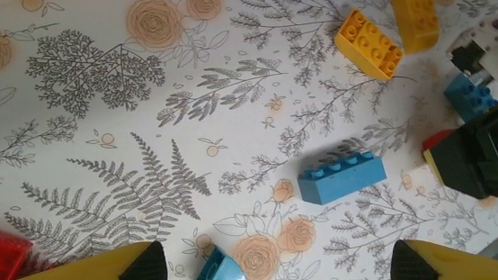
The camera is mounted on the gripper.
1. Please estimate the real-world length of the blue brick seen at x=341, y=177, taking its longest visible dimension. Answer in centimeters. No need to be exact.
About 7 cm, I think.
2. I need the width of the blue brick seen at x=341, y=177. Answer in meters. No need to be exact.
Around 0.03 m, I'd say.
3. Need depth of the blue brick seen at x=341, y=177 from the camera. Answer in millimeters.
Depth: 268 mm.
